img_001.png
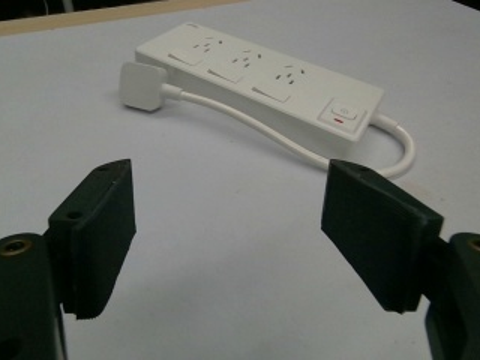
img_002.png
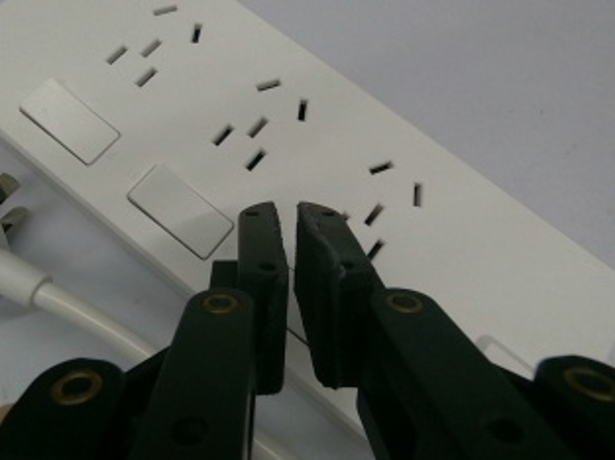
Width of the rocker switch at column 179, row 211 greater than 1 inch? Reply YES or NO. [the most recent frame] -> NO
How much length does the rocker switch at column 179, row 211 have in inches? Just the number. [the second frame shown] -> 1.2
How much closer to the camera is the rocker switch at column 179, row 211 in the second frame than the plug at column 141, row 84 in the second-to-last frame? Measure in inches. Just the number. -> 5.7
